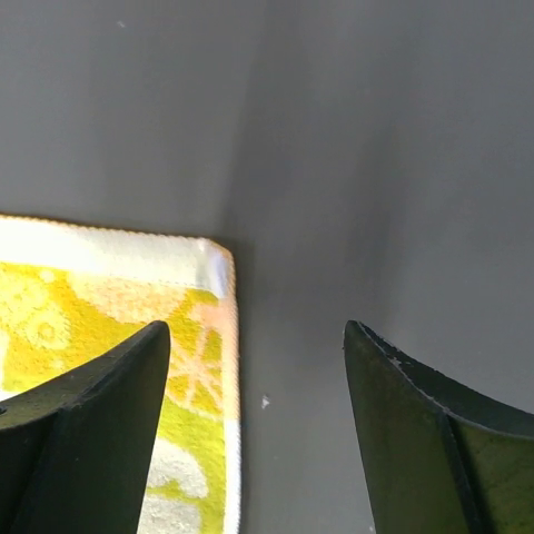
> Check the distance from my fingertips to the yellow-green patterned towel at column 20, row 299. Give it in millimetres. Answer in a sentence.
The yellow-green patterned towel at column 20, row 299 sits 114 millimetres from the gripper's fingertips.
